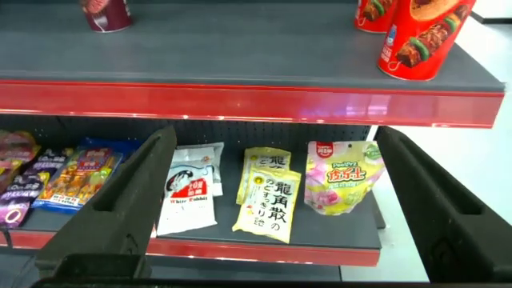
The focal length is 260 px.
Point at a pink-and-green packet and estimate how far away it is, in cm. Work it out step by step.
Pixel: (344, 177)
Opposite edges: (306, 178), (378, 178)
Span in pixels = 378 - 306 = 72 px
Physical span ≈ 16.1 cm
Distance = focal length · physical span / span in pixels = 260 · 16.1 / 72 = 58.1 cm
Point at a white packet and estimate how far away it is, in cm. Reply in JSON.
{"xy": [188, 196], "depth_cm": 64.3}
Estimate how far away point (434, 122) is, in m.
0.295
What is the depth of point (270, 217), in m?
0.617
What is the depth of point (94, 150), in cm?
75.7
